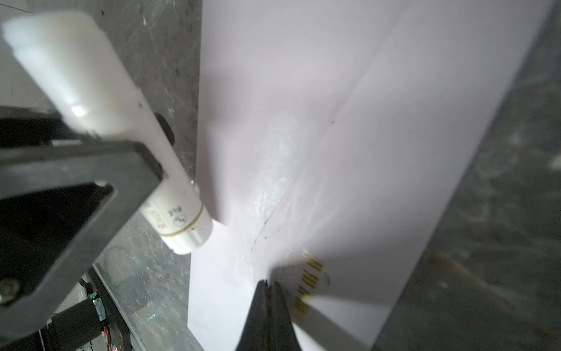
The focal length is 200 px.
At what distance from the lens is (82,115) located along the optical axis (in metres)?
0.058

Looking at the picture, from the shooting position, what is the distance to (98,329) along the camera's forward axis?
0.315m

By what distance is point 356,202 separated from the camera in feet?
0.224

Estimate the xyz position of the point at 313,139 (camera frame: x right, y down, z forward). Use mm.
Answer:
(11, -12, 71)

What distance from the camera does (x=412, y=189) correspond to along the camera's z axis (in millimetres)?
60

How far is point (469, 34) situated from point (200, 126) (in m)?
0.106

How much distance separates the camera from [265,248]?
9.6 cm

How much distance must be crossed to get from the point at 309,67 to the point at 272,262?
0.078 m

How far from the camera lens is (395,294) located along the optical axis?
67 mm

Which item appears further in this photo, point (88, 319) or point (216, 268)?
point (88, 319)

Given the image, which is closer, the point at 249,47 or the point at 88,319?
the point at 249,47

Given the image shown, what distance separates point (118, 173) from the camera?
0.209 feet

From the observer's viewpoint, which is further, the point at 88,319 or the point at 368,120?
the point at 88,319

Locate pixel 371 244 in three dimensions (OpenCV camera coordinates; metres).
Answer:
(0.030, 0.021, 0.068)

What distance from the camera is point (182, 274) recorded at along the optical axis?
0.500 feet

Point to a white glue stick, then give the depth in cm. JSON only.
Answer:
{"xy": [98, 120], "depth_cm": 6.0}

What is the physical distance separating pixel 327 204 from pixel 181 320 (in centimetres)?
17.6

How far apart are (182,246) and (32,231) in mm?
58
